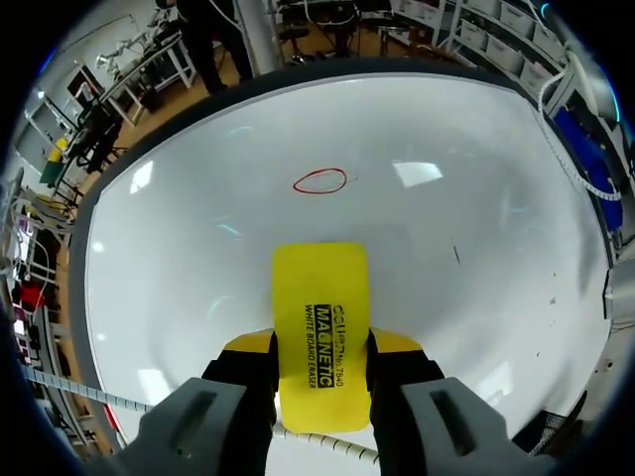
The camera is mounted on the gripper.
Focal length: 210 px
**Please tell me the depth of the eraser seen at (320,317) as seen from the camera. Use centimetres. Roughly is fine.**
10 cm

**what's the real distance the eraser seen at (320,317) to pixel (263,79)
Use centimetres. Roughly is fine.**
30 cm

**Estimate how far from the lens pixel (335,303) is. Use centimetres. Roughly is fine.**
10 cm

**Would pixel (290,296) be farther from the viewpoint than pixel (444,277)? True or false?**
false

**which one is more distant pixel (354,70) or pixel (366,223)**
pixel (354,70)

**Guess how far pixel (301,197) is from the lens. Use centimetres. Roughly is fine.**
15 cm

